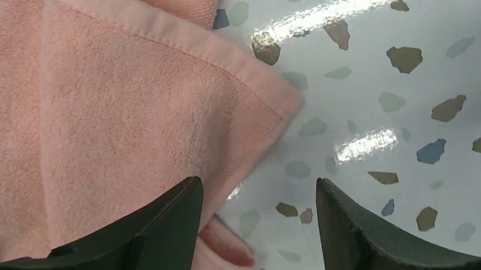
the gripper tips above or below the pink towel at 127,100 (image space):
Below.
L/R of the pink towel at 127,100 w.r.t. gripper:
Left.
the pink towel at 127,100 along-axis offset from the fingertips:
4.6 cm.
